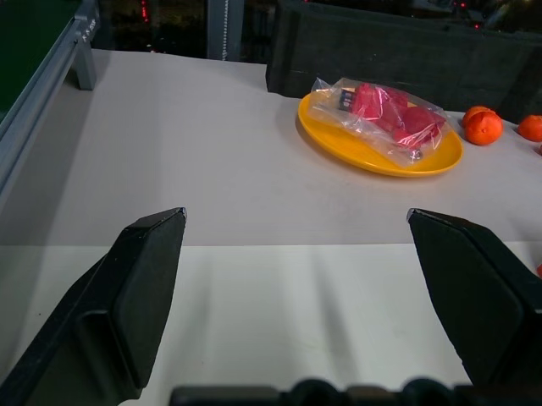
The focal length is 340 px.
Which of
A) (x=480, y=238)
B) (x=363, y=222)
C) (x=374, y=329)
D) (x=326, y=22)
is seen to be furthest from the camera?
(x=326, y=22)

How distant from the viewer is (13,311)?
0.17 meters

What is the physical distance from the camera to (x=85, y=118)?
0.30m

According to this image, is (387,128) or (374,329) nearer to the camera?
(374,329)

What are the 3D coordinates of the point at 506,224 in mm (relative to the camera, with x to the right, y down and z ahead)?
(203, 18, 286)

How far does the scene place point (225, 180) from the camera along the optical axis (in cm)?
27.3

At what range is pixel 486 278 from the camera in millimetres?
68

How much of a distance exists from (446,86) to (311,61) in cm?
18.6

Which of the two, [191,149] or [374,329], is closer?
[374,329]

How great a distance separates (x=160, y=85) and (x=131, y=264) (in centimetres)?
37.0

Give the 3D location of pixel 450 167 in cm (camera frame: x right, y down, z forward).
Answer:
(16.9, -3.3, 31.5)

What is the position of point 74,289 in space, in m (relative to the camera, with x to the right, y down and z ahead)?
(-0.037, 0.016, 0.062)

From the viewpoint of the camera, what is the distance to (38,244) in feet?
0.64

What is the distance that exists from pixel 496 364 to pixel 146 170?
0.25 m

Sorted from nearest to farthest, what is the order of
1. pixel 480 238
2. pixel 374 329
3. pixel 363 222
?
pixel 480 238 < pixel 374 329 < pixel 363 222

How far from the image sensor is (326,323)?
0.610 feet

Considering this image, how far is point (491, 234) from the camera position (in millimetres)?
77

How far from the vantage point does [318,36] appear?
37.4 centimetres

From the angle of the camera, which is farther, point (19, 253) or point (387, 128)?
point (387, 128)

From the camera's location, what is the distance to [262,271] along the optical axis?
0.675 ft

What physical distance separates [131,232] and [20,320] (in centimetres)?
13.5

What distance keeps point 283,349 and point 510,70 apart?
469 millimetres

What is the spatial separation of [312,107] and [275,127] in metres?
0.04
